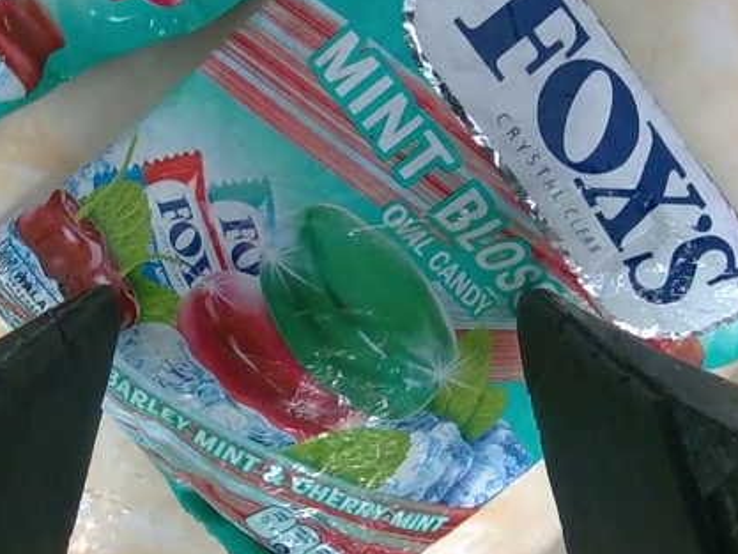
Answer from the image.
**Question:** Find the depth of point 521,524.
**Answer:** approximately 20.4 centimeters

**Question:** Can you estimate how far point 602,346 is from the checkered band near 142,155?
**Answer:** no checkered band in this image

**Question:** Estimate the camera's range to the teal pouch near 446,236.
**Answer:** approximately 13.7 centimeters

